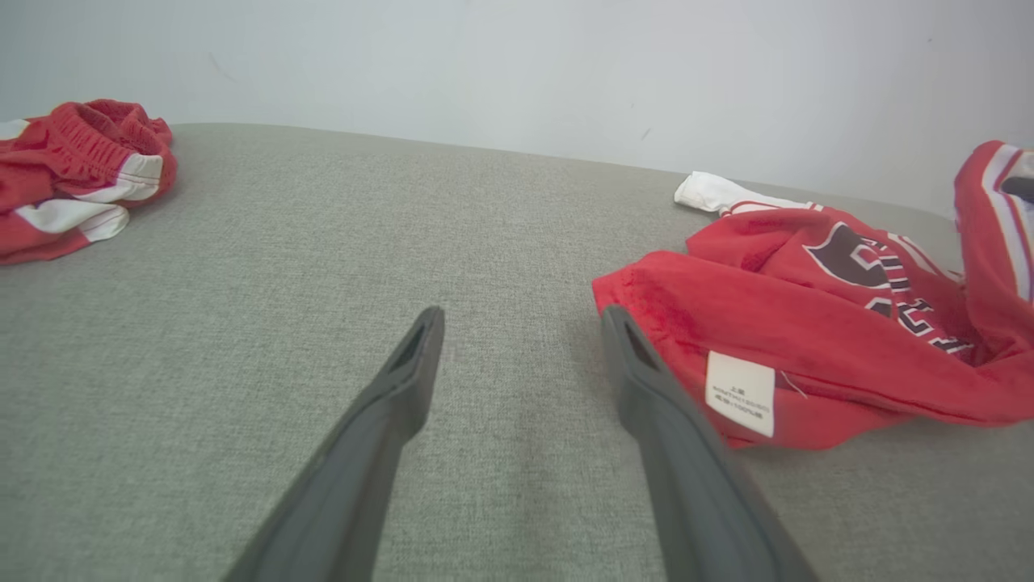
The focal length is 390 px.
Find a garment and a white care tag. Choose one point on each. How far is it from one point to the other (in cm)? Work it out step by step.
Garment: pixel (802, 292), depth ≈ 16.6 cm
White care tag: pixel (741, 381), depth ≈ 15.4 cm
Gap in the image plane ≈ 5.0 cm
Depth gap = 16.6 − 15.4 = 1.2 cm
Distance = √(gap in the image plane² + depth gap²) = √(5.0² + 1.2²) = 5.1 cm
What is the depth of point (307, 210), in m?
0.254
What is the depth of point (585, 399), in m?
0.178
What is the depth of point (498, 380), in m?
0.178
